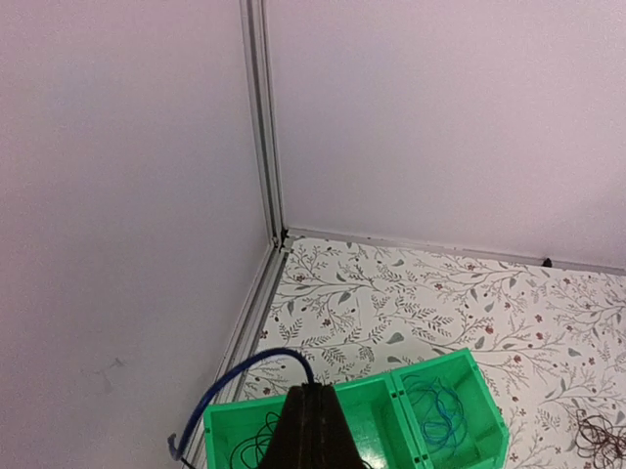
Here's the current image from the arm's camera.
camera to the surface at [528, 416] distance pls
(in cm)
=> 38.5 centimeters
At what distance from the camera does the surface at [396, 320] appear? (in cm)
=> 53.9 centimeters
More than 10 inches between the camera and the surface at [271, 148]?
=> yes
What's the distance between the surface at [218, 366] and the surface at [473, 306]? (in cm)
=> 46.5 centimeters
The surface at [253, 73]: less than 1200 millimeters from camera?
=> yes
